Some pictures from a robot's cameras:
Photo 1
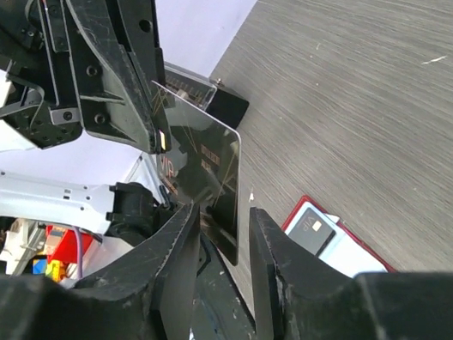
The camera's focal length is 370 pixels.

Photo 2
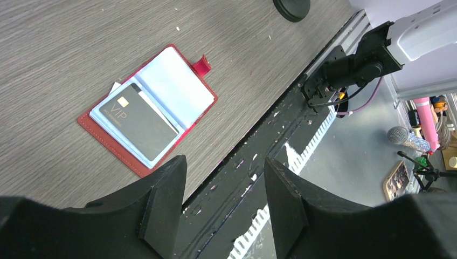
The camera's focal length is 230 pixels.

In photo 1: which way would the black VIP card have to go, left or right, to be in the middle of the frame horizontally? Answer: Left.
